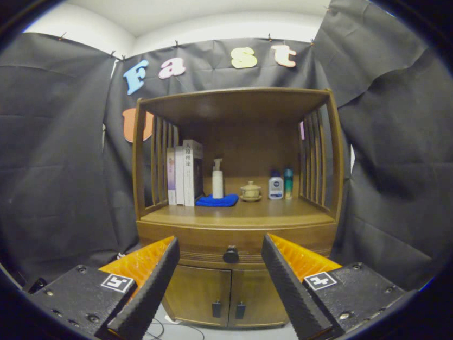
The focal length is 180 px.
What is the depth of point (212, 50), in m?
1.109
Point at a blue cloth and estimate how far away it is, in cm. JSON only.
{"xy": [207, 202], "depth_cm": 61.9}
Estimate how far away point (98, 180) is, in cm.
102.2
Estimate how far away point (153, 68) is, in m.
1.126
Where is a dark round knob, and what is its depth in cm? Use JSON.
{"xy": [231, 257], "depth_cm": 35.3}
